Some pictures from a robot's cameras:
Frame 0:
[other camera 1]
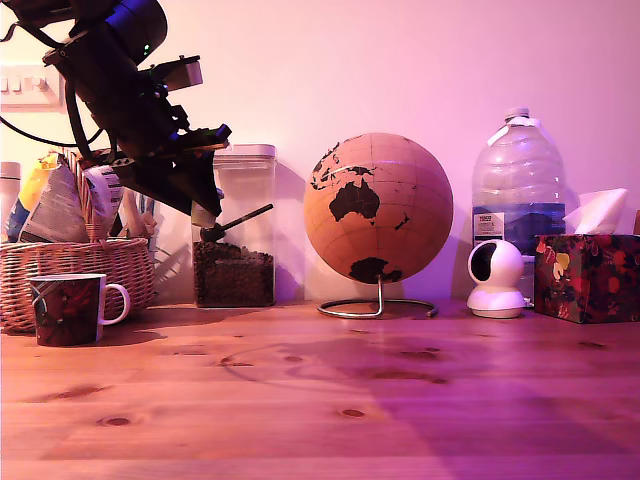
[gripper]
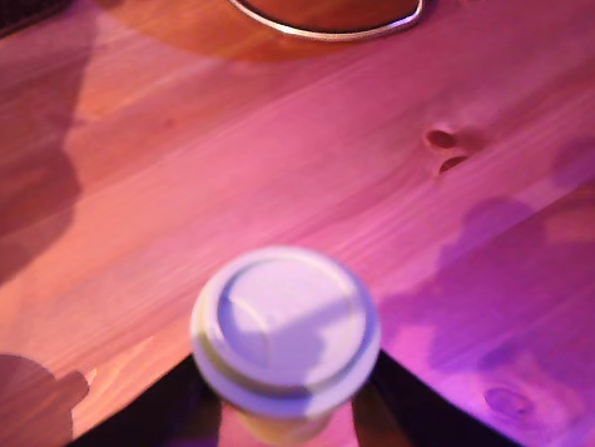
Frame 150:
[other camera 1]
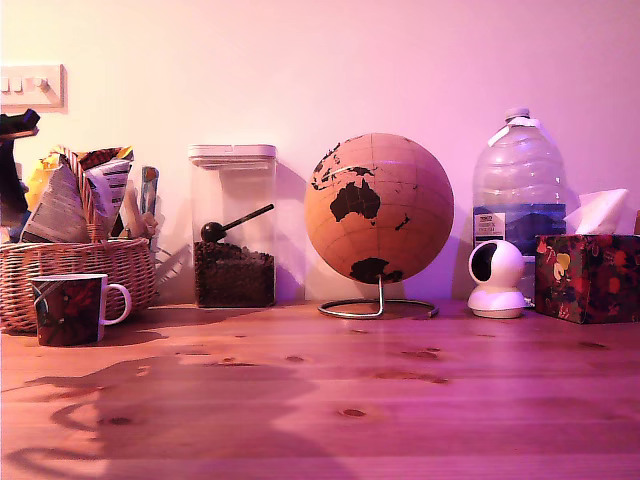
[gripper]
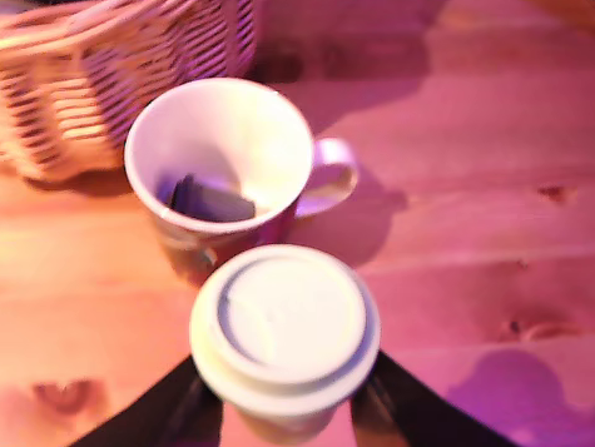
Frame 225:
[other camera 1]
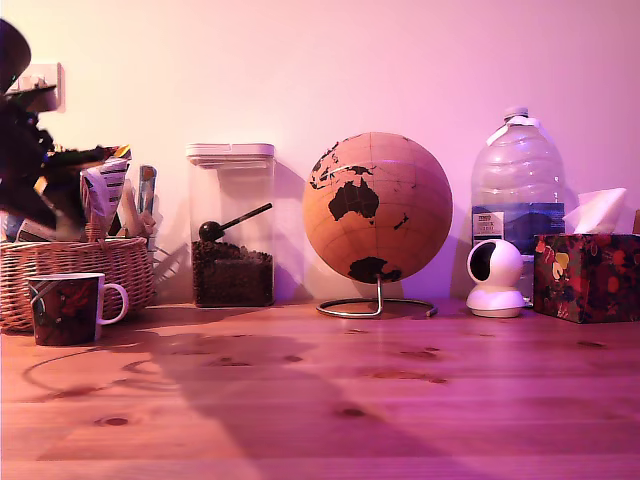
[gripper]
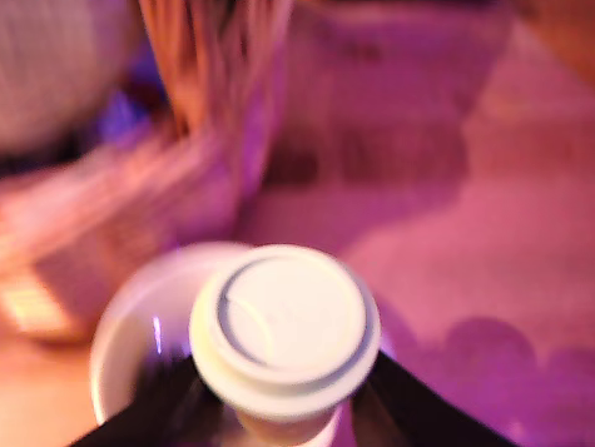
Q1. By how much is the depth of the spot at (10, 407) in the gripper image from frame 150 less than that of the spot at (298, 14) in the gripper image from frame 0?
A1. 13.0 centimetres

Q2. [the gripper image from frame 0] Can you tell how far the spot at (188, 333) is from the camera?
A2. 29.0 centimetres

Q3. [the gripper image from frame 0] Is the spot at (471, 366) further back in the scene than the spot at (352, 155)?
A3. No

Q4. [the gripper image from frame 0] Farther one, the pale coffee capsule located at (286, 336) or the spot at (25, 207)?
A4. The spot at (25, 207)

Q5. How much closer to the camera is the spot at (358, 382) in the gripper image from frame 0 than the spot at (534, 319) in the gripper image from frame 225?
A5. 21.1 centimetres

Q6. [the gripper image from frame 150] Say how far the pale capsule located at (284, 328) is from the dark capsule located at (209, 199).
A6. 20.9 centimetres

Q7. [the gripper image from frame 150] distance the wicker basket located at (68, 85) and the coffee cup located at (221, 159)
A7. 9.4 centimetres

